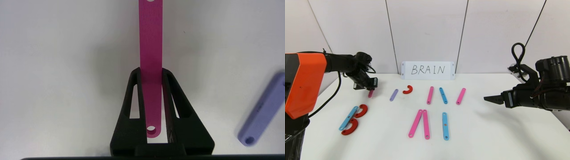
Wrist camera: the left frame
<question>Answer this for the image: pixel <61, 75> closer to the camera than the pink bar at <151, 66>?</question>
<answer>nope</answer>
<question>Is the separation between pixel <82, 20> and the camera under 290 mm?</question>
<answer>yep</answer>
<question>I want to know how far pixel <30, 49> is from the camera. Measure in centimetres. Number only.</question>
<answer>14.0</answer>
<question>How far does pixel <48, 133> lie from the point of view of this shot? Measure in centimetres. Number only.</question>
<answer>16.3</answer>
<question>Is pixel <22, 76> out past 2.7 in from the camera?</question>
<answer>yep</answer>
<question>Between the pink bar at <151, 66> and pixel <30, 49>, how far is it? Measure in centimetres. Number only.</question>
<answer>12.1</answer>
